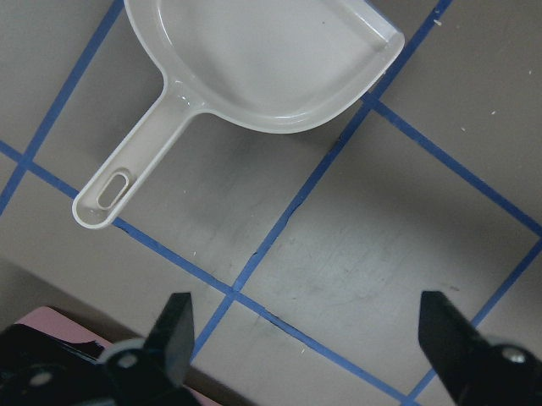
Measured from the camera, the spot at pixel (229, 294) is 41.4 centimetres away.
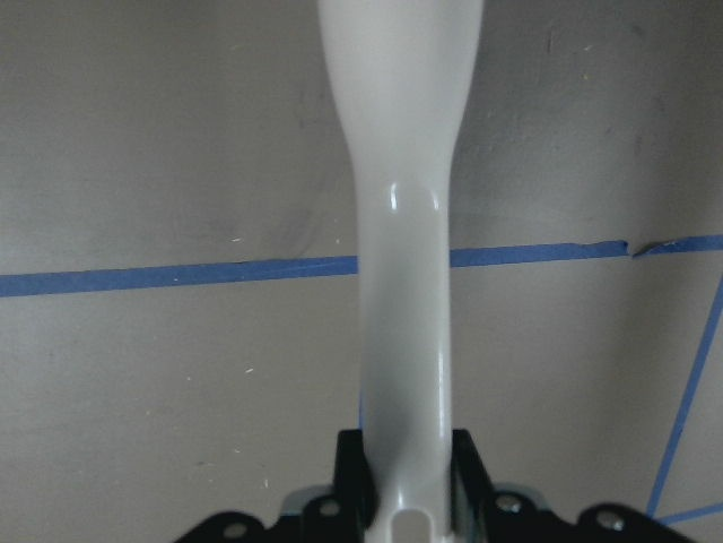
Measured from the camera, the spot at pixel (7, 241) is 21.5 centimetres away.
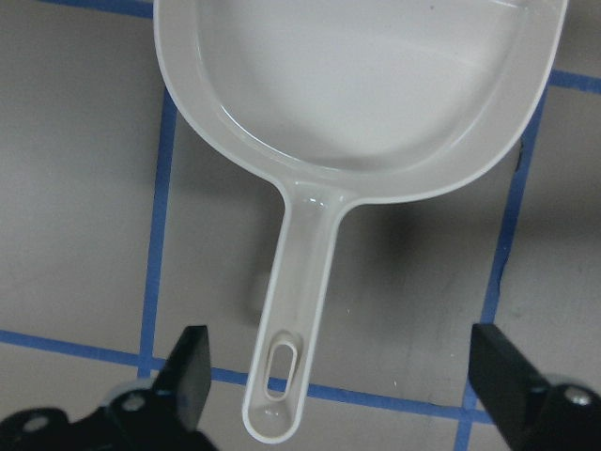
Measured from the camera, the spot at pixel (471, 69) is 28.0 centimetres away.
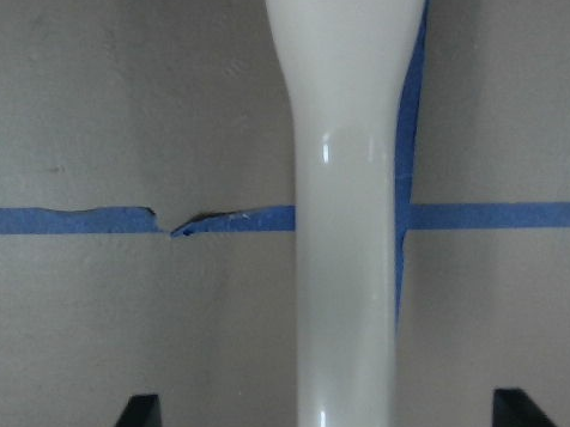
Measured from the camera, the spot at pixel (317, 330) is 13.6 centimetres away.
